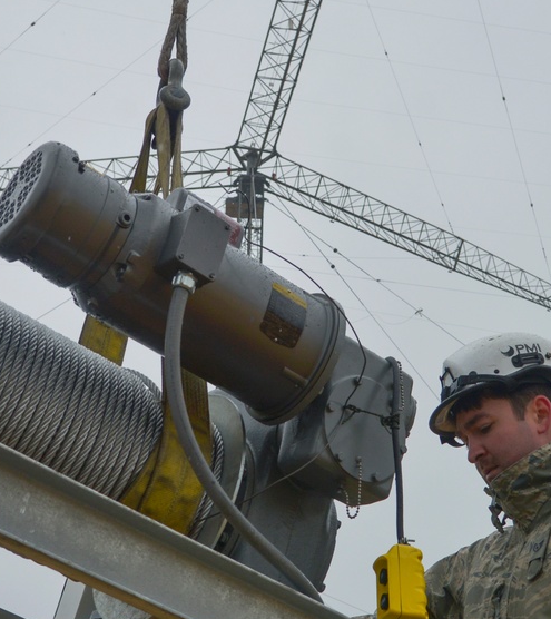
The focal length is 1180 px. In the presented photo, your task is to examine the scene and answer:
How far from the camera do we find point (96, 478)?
118 inches

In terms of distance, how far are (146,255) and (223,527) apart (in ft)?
2.59

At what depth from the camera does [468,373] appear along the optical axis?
11.0 feet

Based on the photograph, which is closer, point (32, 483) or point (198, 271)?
point (32, 483)

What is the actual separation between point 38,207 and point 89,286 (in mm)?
244

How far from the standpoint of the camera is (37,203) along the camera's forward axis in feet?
9.64

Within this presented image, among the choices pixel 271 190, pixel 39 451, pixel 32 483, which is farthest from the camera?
pixel 271 190

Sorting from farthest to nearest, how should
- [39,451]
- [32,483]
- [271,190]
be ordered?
[271,190] > [39,451] > [32,483]

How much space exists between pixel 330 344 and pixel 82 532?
1135mm

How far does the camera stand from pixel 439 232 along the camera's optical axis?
94.0 feet

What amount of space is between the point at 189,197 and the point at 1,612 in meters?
1.36

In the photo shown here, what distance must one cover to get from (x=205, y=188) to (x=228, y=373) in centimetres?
2329

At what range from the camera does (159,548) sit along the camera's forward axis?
8.34 ft

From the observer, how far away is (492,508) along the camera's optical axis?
338cm

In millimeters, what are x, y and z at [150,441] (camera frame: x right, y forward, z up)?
(-332, 3105, -351)

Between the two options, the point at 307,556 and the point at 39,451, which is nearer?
the point at 39,451

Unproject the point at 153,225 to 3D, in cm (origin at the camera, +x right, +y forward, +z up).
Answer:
(-32, 304, 22)

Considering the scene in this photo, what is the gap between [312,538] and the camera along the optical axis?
11.4ft

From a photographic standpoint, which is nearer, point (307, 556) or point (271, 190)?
point (307, 556)

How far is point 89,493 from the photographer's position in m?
2.41

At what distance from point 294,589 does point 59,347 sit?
33.7 inches

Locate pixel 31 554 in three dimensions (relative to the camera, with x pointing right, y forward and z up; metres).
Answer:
(-0.50, 2.36, -0.50)

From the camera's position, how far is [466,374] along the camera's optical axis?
3363mm
